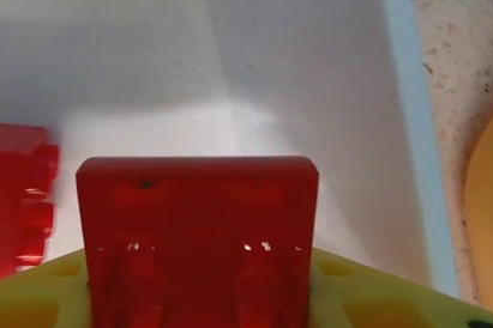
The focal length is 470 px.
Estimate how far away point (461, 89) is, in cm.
15.1
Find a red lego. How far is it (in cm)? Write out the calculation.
Location: (198, 243)
Edges: (88, 269), (308, 269)
Size in pixels = 308 - 88 = 220 px
Physical size ≈ 3.1 cm
Depth = focal length · physical size / size in pixels = 470 · 3.1 / 220 = 6.6 cm
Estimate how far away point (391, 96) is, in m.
0.142
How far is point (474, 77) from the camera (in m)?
0.151
